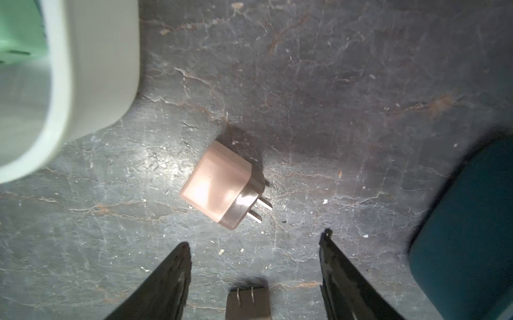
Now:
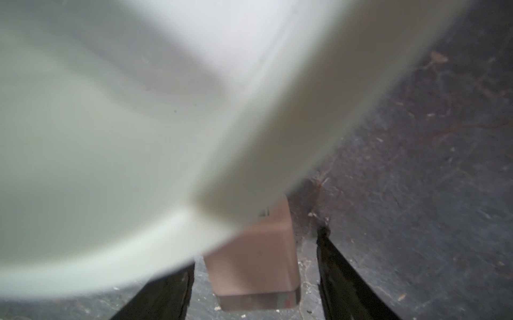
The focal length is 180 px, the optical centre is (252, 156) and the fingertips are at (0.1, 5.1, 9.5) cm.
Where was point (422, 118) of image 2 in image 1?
[255, 43]
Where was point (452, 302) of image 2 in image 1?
[379, 157]
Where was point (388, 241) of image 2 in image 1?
[296, 134]
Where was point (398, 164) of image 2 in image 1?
[262, 79]
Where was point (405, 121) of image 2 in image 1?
[246, 50]
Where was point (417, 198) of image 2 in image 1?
[291, 94]
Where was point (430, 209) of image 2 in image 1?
[305, 96]
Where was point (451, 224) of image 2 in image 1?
[327, 99]
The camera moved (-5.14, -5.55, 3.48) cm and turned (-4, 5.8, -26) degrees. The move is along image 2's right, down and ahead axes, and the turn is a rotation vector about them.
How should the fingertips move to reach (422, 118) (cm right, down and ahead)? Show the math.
Same point in image 1: (255, 43)
Lens distortion: small
With the camera's turn undone = (255, 43) rotated by (4, -5.8, 26) degrees = (291, 36)
Shift in x = 291 - 422 = -131 px
Pixels from centre = 291 - 252 = 39 px
Depth = (focal length * move right - pixels from centre * move ahead) / shift = (180 * (-5.14) - 39 * 3.48) / (-131) = (-925.2 - 135.72) / (-131) = -1060.92 / (-131) = 8.1 cm
Right of the camera = (x - centre x) * depth / focal length = (422 - 252) * 8.1 / 180 = 7.7 cm
Down from the camera = (y - centre y) * depth / focal length = (118 - 156) * 8.1 / 180 = -1.7 cm
Offset = (right, down, depth) - fingertips = (7.7, -1.7, 8.1) - (0.1, 5.1, 9.5) = (7.6, -6.8, -1.4) cm
Would closing now pinch that exact spot? no
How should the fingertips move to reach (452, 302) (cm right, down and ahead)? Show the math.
Same point in image 1: (379, 157)
Lens distortion: small
With the camera's turn undone = (379, 157) rotated by (4, -5.8, 26) degrees = (344, 193)
Shift in y = 193 - 302 = -109 px
Pixels from centre = 193 - 156 = 37 px
Depth = (focal length * move down - pixels from centre * move ahead) / shift = (180 * (-5.55) - 37 * 3.48) / (-109) = (-999 - 128.76) / (-109) = -1127.76 / (-109) = 10.3 cm
Right of the camera ≈ 11.5 cm
Down from the camera ≈ 7.8 cm
Offset = (right, down, depth) - fingertips = (11.5, 7.8, 10.3) - (0.1, 5.1, 9.5) = (11.4, 2.7, 0.8) cm
Would closing now pinch that exact spot? no
